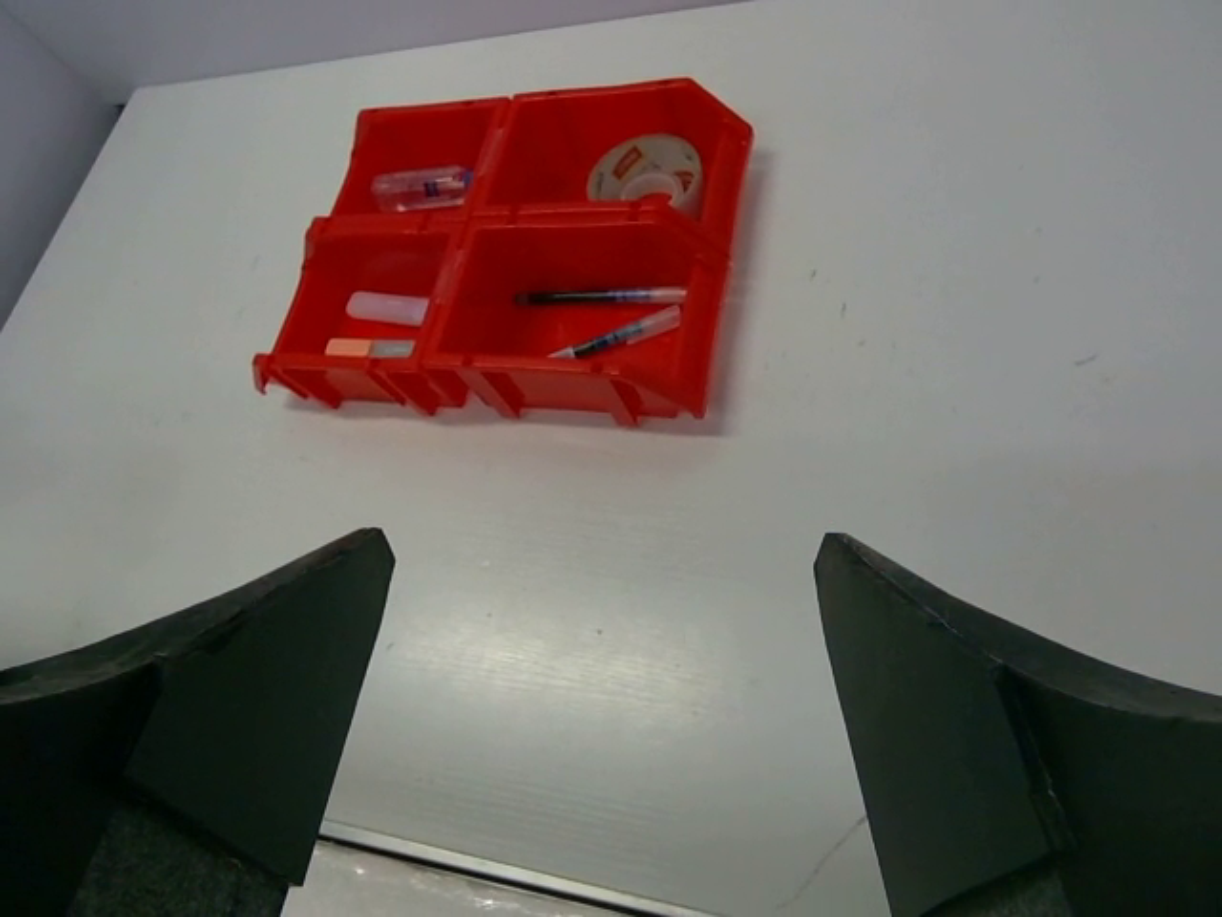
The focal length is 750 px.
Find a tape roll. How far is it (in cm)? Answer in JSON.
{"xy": [648, 172], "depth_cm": 57.1}
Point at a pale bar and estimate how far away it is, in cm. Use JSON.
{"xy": [386, 308], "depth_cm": 59.8}
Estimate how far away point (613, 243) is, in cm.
50.8
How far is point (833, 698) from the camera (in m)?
0.414
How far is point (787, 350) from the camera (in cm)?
50.7
